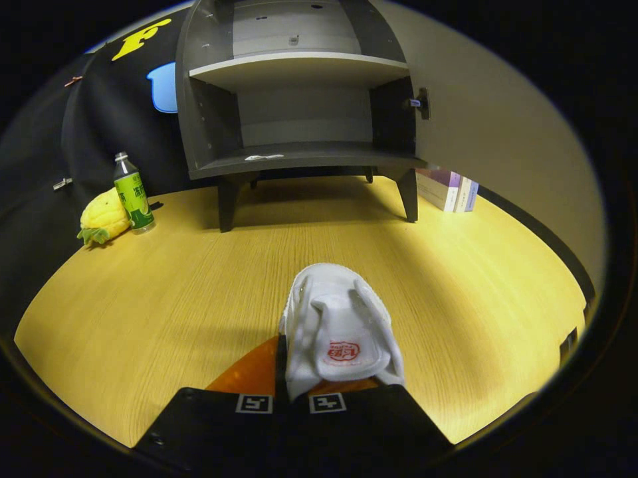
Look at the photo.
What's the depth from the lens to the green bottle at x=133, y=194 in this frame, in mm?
314
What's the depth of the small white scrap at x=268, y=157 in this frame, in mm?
303
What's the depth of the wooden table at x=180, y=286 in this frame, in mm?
229
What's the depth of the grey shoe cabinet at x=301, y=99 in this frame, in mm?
453
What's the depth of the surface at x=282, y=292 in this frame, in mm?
230
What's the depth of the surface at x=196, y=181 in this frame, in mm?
627
